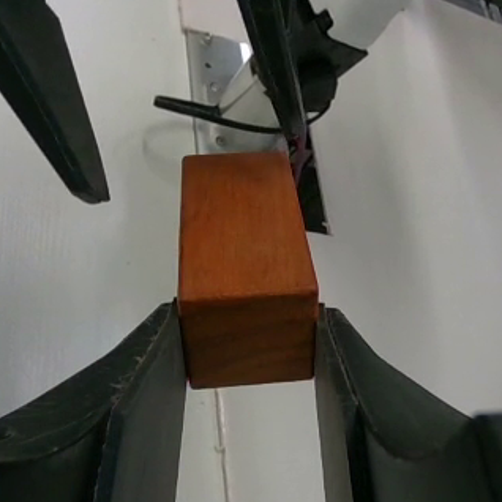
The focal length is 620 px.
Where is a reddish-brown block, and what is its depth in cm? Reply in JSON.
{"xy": [247, 272], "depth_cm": 13.6}
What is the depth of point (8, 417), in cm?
8.4
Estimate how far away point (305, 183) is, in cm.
58.9
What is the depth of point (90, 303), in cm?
43.6
